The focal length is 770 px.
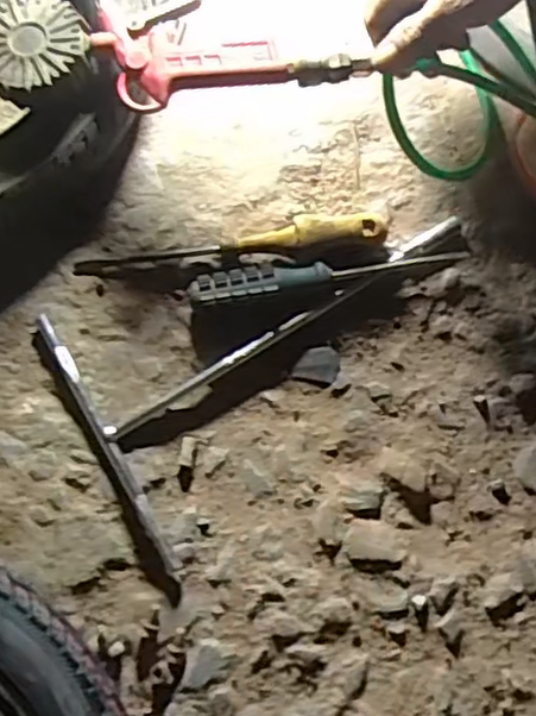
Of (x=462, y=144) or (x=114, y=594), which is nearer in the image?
(x=114, y=594)

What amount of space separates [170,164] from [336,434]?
23.1 cm

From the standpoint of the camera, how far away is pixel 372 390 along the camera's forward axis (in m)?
0.54

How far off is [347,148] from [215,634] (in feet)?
1.14

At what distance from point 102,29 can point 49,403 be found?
253mm

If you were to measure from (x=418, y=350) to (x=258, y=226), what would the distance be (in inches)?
5.76

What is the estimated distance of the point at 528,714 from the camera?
50.2 cm

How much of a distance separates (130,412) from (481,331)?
0.25 meters

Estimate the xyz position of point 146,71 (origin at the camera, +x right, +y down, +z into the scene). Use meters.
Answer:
(-0.079, -0.186, 0.485)

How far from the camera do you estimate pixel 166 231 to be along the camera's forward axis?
554 millimetres

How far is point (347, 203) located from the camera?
22.25 inches

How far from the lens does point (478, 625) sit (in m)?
0.51

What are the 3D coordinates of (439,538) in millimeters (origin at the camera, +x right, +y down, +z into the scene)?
(113, 116, 524)

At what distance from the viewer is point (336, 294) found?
0.54 meters

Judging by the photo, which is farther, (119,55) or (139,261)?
(139,261)

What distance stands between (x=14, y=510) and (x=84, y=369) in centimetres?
9.8

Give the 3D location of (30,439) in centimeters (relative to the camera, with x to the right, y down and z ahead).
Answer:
(-15.6, 5.1, 52.9)

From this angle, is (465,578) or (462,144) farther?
(462,144)

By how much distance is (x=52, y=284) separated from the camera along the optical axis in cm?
54.7

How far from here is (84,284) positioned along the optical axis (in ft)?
1.80

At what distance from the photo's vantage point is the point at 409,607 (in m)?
0.51
